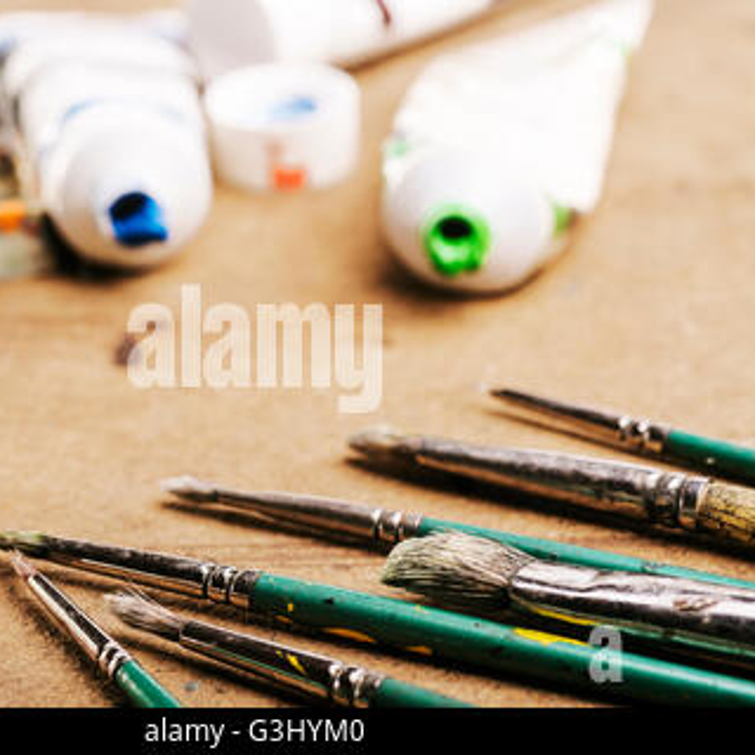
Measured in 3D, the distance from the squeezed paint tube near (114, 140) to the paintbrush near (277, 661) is 137mm.
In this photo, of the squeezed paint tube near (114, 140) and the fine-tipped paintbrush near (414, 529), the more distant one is the squeezed paint tube.
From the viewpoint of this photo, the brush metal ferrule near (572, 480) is 291mm away.
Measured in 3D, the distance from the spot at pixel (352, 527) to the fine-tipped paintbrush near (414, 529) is 10mm.
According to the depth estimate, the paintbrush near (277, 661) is 266mm from the camera.
